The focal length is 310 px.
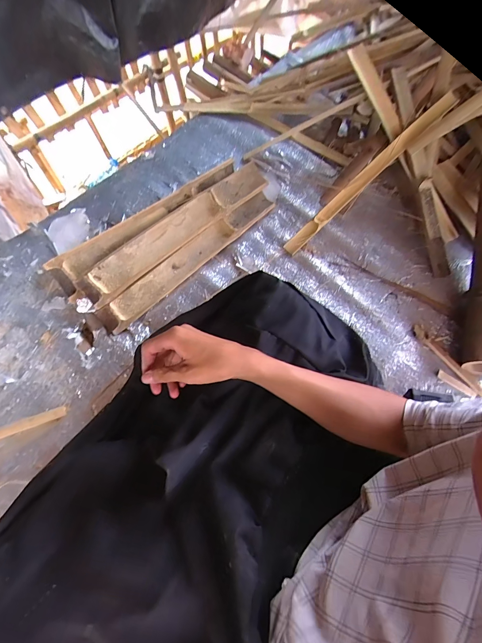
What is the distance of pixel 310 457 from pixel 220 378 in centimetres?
18.1

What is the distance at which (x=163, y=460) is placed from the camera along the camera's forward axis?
392mm

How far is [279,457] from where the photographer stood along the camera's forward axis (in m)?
0.43

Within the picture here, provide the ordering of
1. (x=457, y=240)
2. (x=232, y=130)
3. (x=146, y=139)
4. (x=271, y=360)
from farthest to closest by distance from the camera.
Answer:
(x=146, y=139)
(x=232, y=130)
(x=457, y=240)
(x=271, y=360)

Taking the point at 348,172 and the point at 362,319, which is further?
the point at 348,172

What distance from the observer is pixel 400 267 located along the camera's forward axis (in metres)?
0.73

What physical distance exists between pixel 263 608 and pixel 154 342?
1.126 feet

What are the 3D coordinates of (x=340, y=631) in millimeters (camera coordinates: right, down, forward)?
(92, 285, 283)

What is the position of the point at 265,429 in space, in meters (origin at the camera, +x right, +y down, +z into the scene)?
(0.034, 0.153, 0.437)

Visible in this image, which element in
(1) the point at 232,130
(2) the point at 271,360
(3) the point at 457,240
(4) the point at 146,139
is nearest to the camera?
(2) the point at 271,360

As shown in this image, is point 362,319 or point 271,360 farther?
point 362,319

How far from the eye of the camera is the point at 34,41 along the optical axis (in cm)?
89.7

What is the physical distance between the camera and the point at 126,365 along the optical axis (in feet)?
2.12

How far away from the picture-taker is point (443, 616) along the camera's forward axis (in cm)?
21.0

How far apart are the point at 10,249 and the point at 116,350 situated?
1.322 ft

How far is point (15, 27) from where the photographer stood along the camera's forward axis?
84.6cm

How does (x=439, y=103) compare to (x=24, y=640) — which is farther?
(x=439, y=103)

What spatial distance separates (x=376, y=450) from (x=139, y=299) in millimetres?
555

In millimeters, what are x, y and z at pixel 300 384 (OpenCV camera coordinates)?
(77, 83, 402)

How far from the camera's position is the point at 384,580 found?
29.3 cm

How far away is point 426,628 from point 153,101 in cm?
172.3

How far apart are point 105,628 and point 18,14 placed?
1.34m

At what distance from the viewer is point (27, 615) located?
12.99 inches
